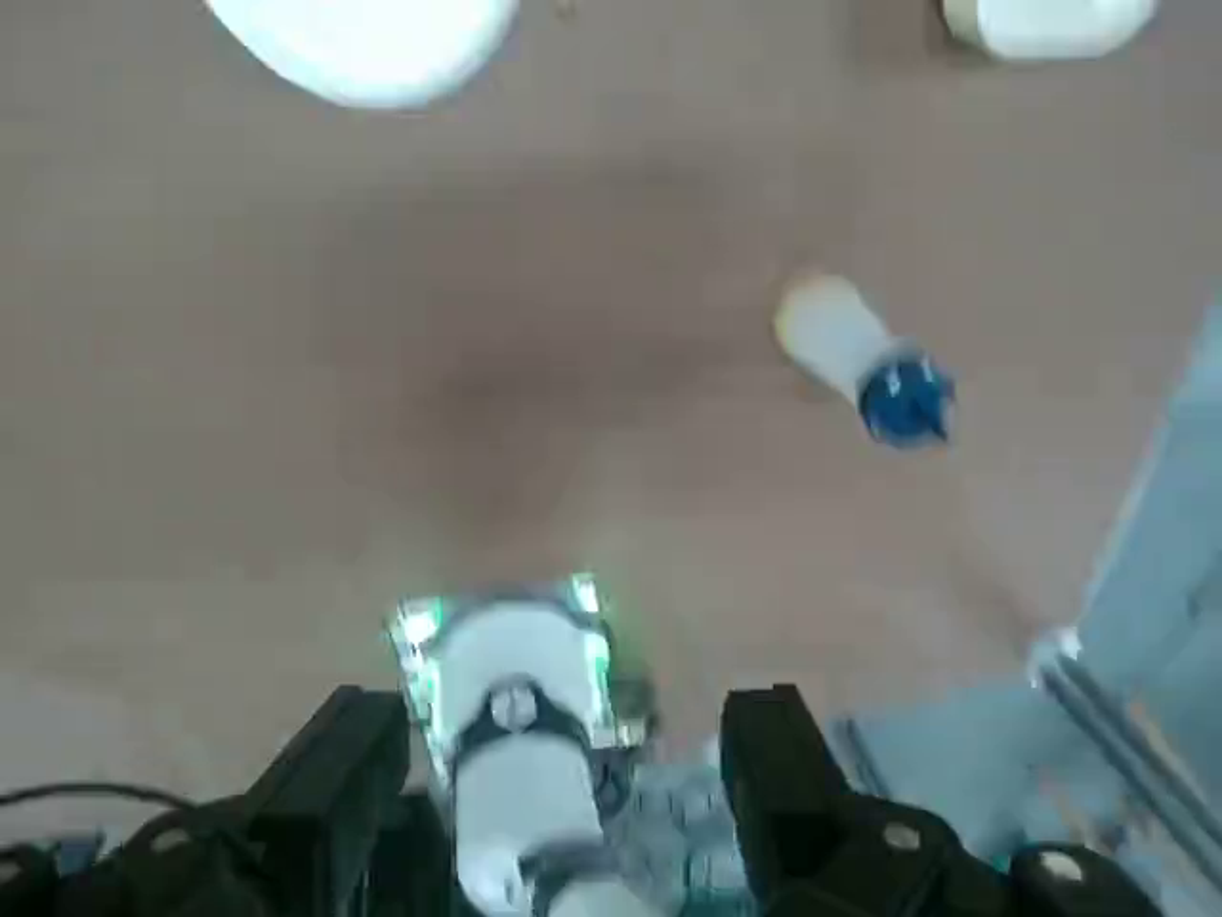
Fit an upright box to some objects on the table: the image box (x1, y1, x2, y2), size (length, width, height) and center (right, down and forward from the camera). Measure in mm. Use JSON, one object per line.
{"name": "white bottle with blue cap", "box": [775, 271, 955, 449], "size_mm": [59, 58, 169], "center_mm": [171, -76, 520]}

